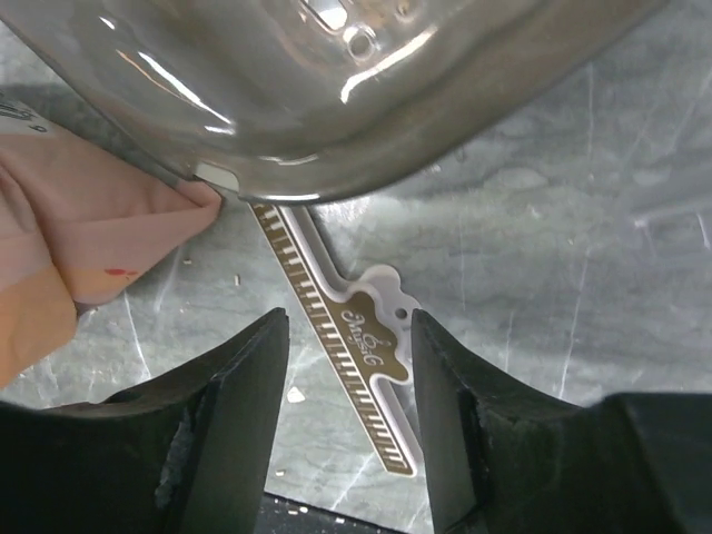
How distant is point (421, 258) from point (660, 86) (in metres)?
0.094

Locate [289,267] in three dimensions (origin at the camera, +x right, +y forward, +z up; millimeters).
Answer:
(-31, 181, -1)

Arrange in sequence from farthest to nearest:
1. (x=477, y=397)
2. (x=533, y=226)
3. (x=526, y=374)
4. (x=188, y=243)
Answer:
(x=188, y=243)
(x=526, y=374)
(x=533, y=226)
(x=477, y=397)

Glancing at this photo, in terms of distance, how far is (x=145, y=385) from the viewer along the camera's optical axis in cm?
8.4

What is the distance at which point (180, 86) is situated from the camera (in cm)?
8.3

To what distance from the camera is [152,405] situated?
0.069 m

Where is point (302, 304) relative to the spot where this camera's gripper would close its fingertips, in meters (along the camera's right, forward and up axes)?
(-0.021, 0.038, 0.002)

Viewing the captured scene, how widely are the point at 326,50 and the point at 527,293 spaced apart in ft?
0.397

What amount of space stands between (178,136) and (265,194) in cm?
2.3

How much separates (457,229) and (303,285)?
0.067m

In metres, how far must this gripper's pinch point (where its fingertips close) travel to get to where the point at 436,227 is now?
0.048

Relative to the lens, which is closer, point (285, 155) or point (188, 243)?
point (285, 155)

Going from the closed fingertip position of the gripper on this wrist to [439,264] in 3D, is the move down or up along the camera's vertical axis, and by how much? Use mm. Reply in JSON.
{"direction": "up", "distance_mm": 19}

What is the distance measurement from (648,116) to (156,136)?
140 millimetres

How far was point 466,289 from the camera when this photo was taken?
0.170 metres

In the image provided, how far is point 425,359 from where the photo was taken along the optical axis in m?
0.110

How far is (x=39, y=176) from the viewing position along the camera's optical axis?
0.150 m

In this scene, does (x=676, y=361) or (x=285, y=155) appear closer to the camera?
(x=285, y=155)

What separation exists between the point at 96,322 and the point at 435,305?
18.1cm

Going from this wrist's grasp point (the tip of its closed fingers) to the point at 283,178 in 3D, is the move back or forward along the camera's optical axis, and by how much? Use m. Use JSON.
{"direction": "back", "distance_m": 0.050}

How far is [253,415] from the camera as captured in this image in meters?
0.102

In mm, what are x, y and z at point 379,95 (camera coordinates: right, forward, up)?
(3, 79, 31)

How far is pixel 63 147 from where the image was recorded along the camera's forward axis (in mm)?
163

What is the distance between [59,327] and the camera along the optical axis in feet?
0.545

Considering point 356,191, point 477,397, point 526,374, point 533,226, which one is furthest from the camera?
point 526,374

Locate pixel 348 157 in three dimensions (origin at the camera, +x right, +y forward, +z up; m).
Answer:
(-0.003, 0.090, 0.022)

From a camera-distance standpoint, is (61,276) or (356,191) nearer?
(356,191)
